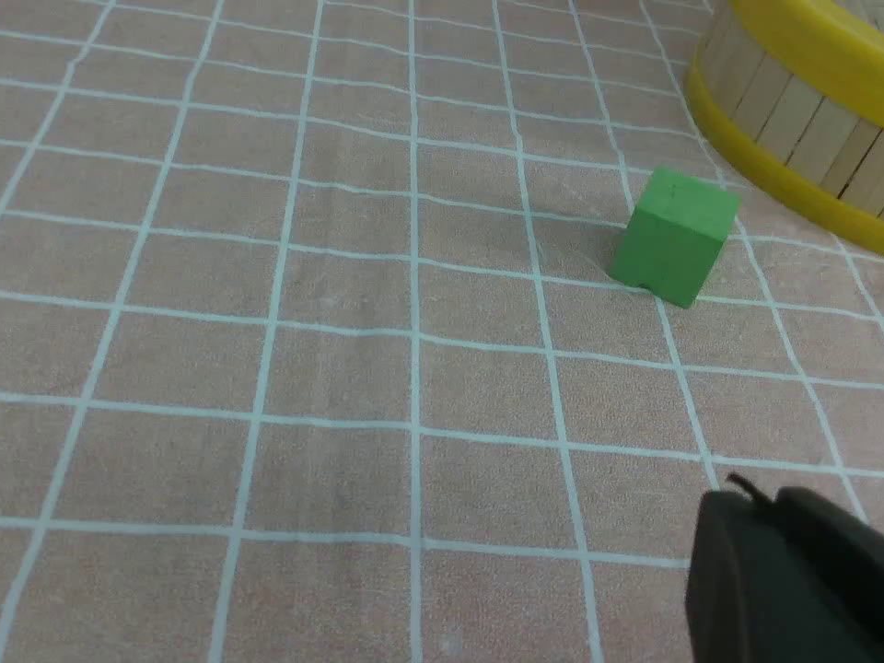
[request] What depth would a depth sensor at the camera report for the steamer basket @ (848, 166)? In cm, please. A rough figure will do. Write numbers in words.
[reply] thirty-six centimetres
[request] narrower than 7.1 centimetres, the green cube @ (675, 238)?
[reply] yes
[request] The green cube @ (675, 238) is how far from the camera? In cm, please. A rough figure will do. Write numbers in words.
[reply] thirty-one centimetres
